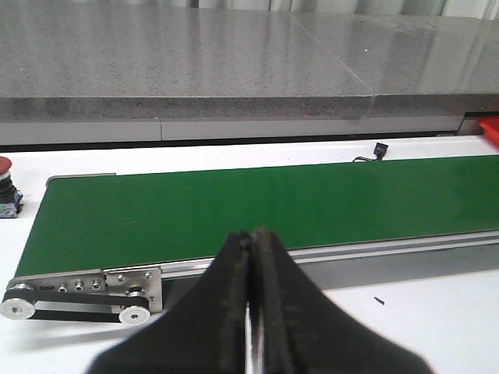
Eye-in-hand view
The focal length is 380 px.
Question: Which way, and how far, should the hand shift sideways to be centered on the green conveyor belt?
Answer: 0.158 meters left

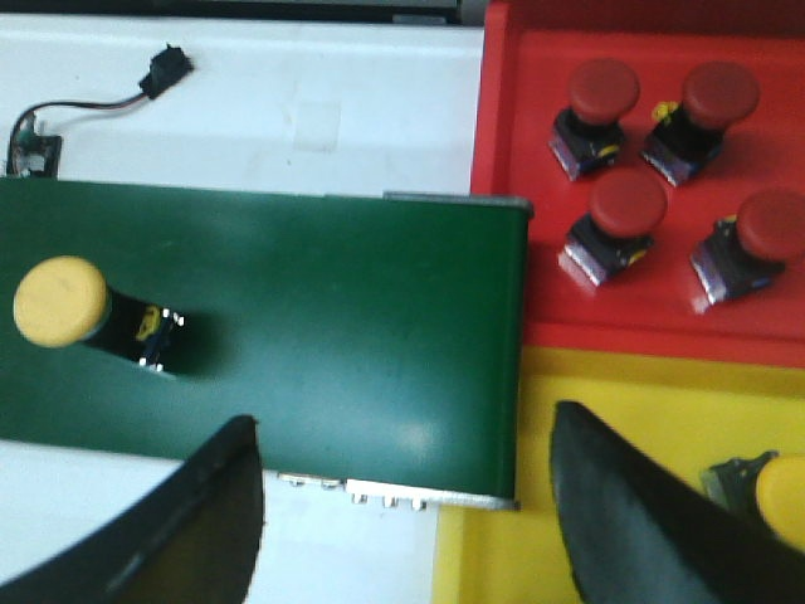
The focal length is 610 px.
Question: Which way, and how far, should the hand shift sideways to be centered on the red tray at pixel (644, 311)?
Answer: 0.142 meters right

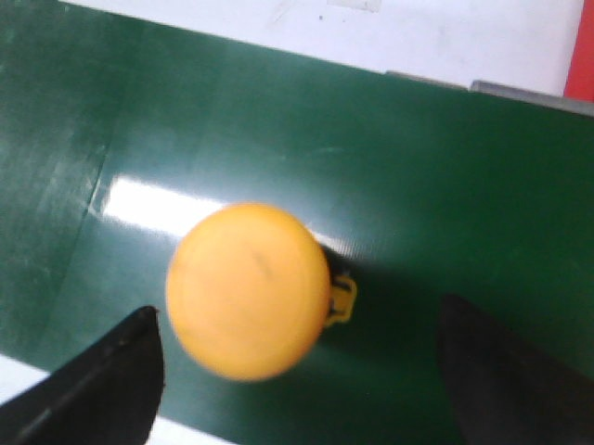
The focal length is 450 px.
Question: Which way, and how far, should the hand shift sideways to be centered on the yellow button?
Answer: 0.013 meters left

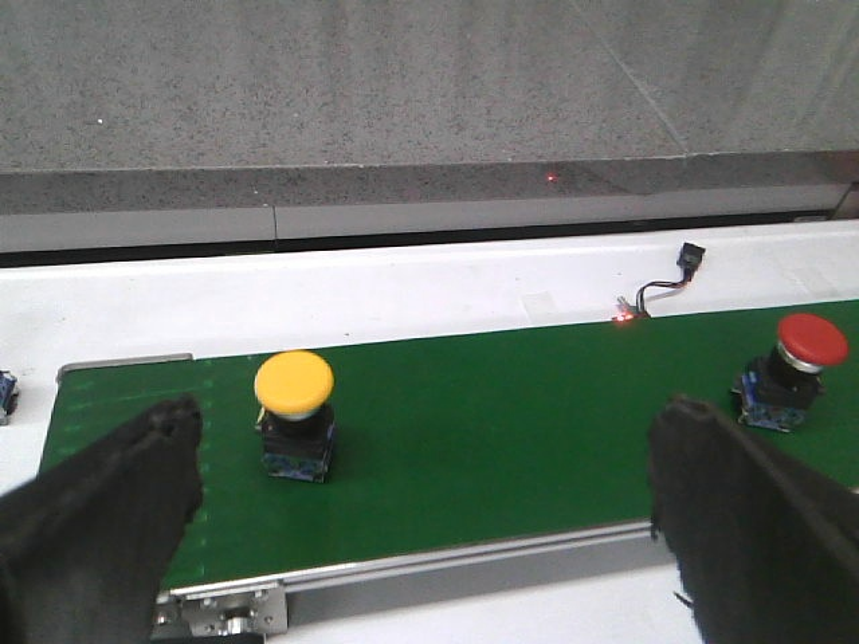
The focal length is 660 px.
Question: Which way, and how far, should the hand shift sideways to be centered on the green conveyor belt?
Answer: 0.035 meters right

